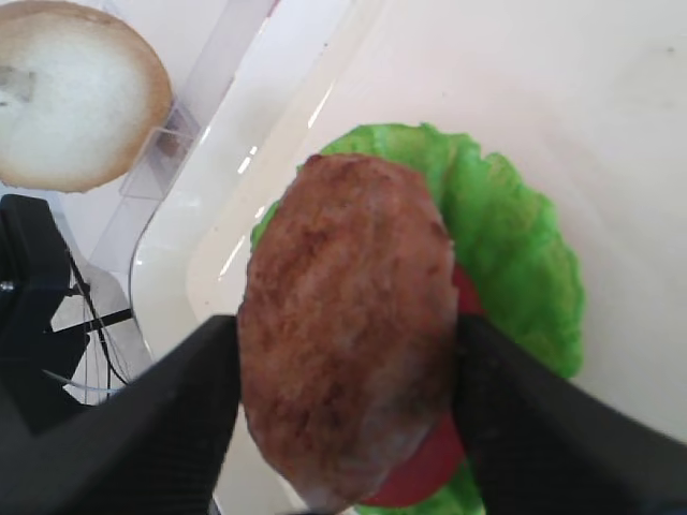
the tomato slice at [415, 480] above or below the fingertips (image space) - Below.
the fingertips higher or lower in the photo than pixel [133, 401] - Higher.
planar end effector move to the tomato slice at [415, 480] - 18 millimeters to the right / 35 millimeters down.
